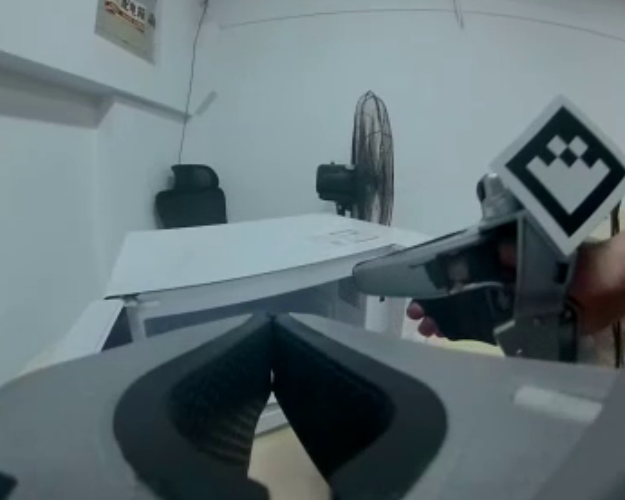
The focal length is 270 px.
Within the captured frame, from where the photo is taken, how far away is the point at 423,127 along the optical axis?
1.52 meters

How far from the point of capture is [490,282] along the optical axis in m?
0.16

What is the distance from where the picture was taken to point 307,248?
1.233 feet

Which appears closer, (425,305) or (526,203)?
(526,203)

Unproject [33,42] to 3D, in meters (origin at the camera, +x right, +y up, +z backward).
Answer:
(-0.817, 0.565, -0.392)

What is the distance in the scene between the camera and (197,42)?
1.33m

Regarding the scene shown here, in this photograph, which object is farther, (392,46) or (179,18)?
(392,46)

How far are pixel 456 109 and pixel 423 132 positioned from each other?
10.75 inches

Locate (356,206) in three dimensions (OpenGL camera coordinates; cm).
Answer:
(20.1, 19.0, -122.0)

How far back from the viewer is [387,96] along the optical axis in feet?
4.82

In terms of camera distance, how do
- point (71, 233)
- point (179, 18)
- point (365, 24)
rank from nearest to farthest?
point (71, 233)
point (179, 18)
point (365, 24)

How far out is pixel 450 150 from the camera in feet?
5.12

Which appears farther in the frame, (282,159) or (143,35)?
(282,159)

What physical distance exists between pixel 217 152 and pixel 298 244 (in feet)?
4.78

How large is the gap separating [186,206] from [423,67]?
165.3cm

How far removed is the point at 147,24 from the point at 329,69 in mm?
1081

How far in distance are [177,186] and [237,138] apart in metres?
0.51

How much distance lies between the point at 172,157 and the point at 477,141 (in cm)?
188.8

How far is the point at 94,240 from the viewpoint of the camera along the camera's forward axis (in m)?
0.99

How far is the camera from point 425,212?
167.4 cm

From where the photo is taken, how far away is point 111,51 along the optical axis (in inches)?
27.96

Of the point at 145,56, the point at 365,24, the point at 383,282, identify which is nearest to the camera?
the point at 383,282

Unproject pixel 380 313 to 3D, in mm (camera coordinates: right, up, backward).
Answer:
(102, -97, -422)
